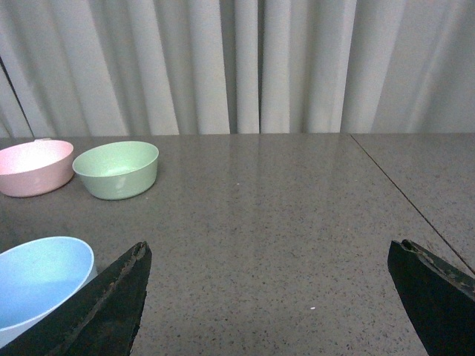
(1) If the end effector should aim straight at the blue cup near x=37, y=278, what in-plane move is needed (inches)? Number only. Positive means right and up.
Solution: [-6.3, -4.2]
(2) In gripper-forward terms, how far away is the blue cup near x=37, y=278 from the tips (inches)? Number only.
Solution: 3.1
